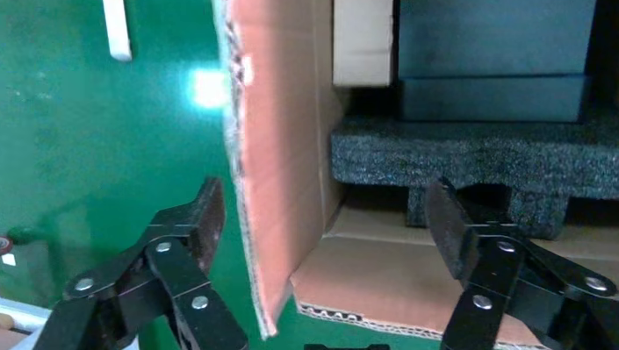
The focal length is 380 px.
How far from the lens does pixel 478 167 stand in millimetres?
319

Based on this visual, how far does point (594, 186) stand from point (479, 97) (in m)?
0.12

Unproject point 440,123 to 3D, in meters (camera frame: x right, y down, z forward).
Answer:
(0.122, -0.049, 0.362)

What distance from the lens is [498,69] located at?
0.35m

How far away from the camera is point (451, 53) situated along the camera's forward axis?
0.35 meters

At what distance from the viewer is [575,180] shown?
0.997ft

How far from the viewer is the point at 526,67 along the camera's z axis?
1.124 feet

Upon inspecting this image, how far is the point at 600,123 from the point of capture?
0.34 m

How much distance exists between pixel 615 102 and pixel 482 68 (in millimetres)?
147

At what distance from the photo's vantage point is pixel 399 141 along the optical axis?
0.33 m

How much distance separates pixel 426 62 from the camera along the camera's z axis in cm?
36.2

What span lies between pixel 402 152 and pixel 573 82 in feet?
0.52

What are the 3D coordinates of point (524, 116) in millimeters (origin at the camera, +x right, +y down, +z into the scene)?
(193, -53, 348)

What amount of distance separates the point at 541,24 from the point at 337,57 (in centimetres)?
17.4

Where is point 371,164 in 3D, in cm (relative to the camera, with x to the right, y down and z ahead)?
(5.5, -0.9, 34.3)

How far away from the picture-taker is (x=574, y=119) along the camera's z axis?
1.114 feet
